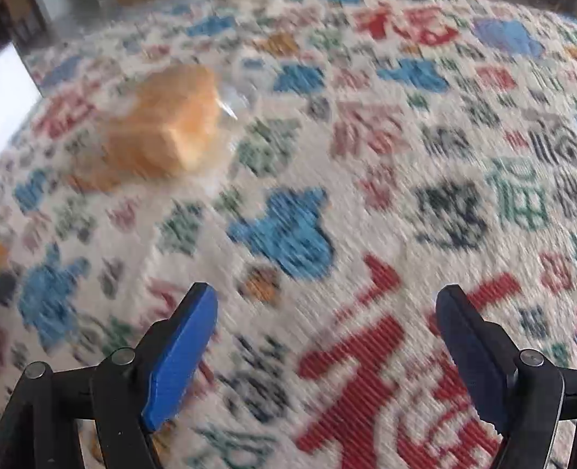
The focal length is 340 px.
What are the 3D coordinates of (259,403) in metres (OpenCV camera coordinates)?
(-0.014, 0.073, 0.134)

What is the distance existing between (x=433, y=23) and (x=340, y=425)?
1.187 feet

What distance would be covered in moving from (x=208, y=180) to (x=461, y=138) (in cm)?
16.4

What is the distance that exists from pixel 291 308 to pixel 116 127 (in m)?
0.146

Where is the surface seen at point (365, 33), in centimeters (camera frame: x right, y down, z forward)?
(7.1, -19.3, 27.7)

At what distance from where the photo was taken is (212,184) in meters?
0.202

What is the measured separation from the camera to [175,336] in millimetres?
84

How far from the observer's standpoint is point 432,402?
121 mm

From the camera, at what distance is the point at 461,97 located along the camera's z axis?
211mm

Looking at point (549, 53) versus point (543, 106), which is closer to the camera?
point (543, 106)

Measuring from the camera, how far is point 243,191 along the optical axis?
0.640ft

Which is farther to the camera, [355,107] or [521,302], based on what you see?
[355,107]

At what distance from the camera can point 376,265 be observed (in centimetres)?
15.8

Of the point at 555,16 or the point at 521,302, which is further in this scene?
the point at 555,16

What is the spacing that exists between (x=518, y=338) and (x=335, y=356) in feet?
0.283

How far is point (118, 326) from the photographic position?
0.532 feet

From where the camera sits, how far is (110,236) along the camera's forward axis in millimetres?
196

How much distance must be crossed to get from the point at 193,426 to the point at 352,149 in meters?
0.176

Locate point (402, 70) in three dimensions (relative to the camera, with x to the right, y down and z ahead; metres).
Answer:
(0.091, -0.131, 0.237)

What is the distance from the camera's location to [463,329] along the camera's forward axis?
0.276ft

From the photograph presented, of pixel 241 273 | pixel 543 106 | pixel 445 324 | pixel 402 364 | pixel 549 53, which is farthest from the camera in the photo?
pixel 549 53

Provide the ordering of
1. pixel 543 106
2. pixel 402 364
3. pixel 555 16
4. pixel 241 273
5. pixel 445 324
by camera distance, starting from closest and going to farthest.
pixel 445 324, pixel 402 364, pixel 241 273, pixel 543 106, pixel 555 16

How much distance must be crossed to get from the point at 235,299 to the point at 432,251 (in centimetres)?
9.9
